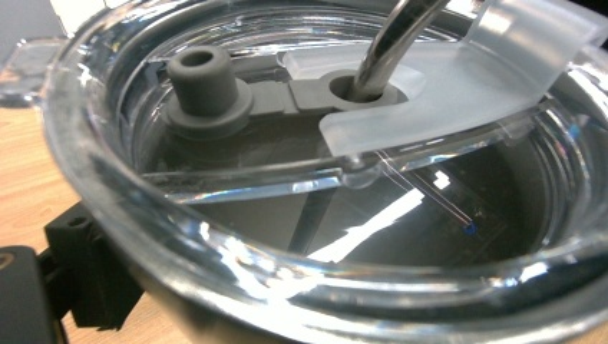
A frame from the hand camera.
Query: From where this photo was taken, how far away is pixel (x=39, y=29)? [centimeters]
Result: 136.1 centimeters
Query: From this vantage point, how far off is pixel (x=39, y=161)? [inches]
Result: 12.6 inches
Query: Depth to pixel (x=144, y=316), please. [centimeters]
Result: 22.4 centimeters
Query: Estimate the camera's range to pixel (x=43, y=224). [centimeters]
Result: 26.7 centimeters
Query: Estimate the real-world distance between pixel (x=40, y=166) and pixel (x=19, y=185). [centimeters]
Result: 2.7 centimeters
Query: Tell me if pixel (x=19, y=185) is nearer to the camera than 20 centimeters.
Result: Nope
